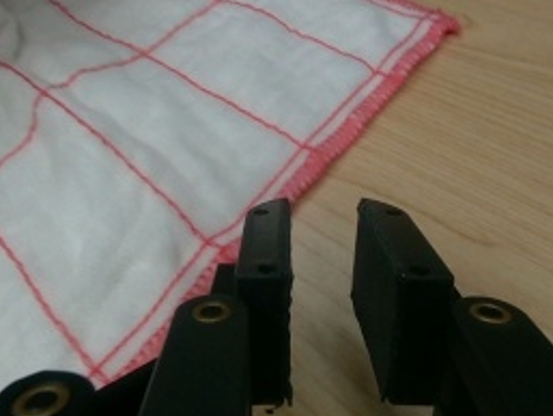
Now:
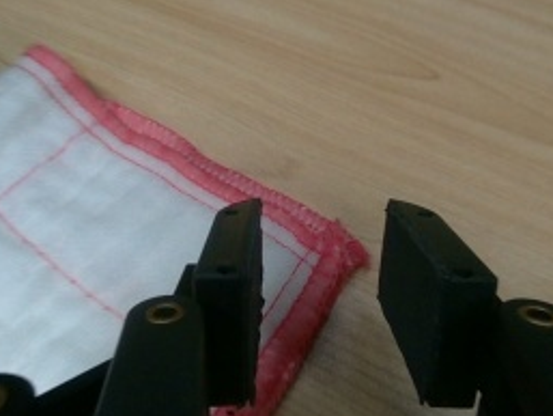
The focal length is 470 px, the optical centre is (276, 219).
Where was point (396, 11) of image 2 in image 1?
out of view
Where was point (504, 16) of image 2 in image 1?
out of view
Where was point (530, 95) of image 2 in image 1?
out of view
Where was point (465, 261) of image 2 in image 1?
on the gripper
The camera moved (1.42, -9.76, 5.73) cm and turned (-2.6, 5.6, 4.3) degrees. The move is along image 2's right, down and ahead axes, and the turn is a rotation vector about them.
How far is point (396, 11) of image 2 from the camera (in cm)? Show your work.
Match in image 1: out of view, so can't triangulate
Estimated depth ≈ 18.7 cm
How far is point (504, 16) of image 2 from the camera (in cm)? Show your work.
Match in image 1: out of view, so can't triangulate
Estimated depth ≈ 18.5 cm
